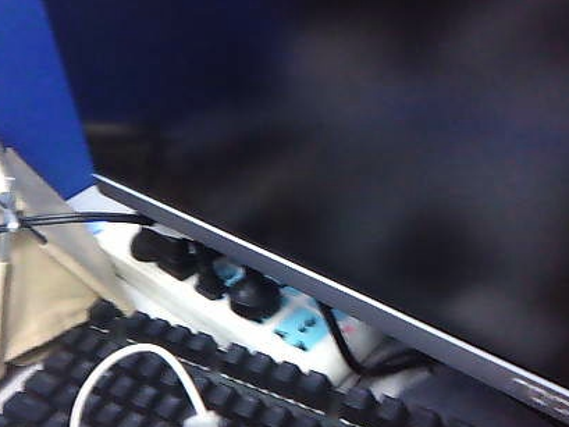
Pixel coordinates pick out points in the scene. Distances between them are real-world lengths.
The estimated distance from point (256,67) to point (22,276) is 26.3 cm.
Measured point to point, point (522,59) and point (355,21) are 5.9 cm apart.
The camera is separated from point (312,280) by 31.8 cm.
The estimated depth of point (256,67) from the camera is 26.9 cm.
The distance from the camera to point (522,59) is 19.0 cm.
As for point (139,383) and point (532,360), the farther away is point (139,383).
